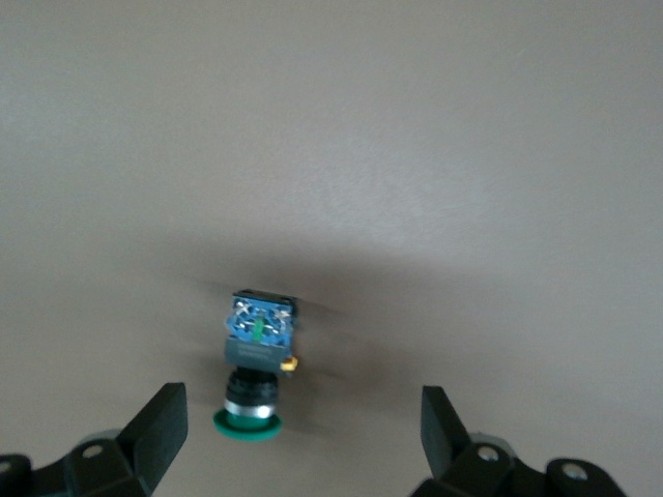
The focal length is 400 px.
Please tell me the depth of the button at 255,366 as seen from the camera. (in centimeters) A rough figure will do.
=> 21 cm
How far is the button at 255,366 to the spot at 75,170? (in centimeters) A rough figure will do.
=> 17 cm
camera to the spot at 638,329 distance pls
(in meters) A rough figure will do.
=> 0.23 m
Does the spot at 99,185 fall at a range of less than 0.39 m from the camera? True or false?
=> true
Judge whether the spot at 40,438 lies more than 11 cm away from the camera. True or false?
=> true
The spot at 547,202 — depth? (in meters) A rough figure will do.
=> 0.23 m
